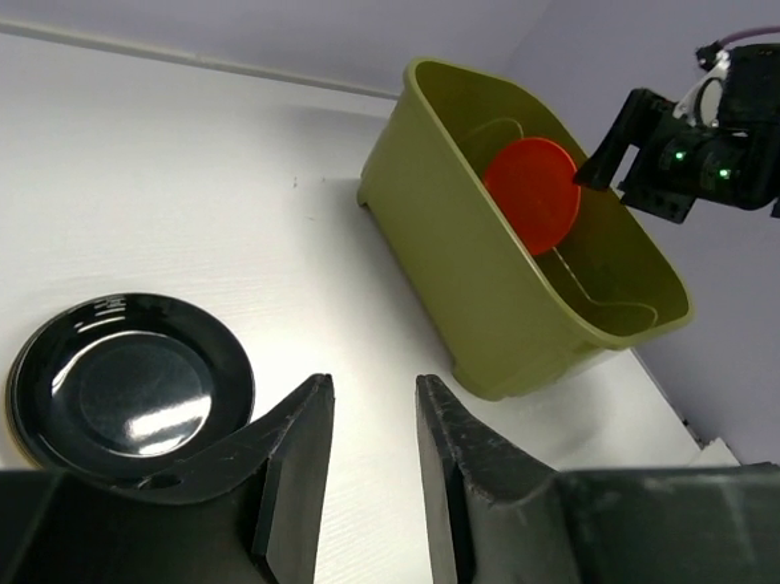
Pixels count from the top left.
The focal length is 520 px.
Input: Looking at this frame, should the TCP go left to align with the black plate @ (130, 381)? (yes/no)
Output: Yes.
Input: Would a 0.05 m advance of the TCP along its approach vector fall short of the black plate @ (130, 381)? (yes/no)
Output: Yes.
